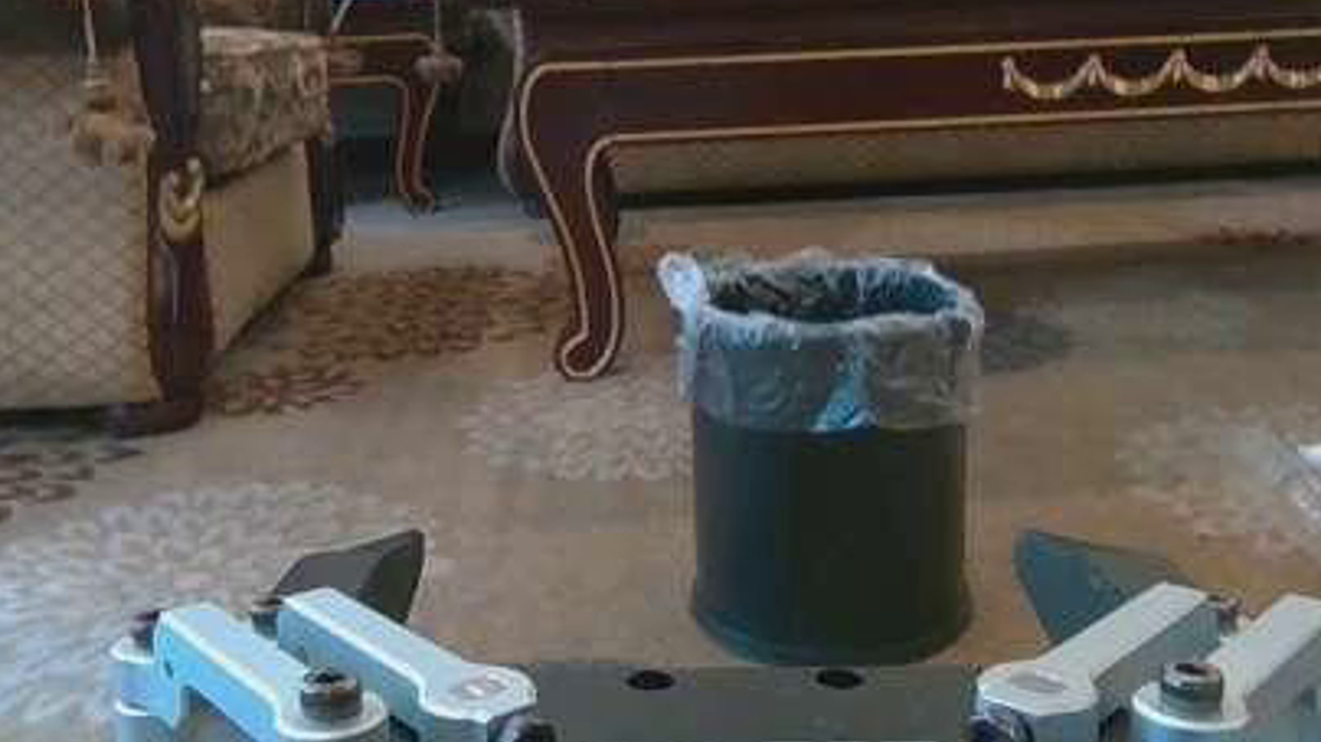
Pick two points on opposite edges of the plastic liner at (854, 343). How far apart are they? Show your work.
True span: about 21.8 cm
Edges: (681, 343), (979, 343)
Span in pixels = 979 - 681 = 298 px
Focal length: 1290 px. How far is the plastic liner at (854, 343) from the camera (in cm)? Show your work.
Depth = focal length * true span / span in pixels = 1290 * 21.8 / 298 = 94.4 cm
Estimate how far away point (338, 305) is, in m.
2.148
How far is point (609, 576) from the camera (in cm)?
113.8
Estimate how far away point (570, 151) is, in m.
1.639
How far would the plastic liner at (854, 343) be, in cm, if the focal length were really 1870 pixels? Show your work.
Depth = focal length * true span / span in pixels = 1870 * 21.8 / 298 = 136.8 cm
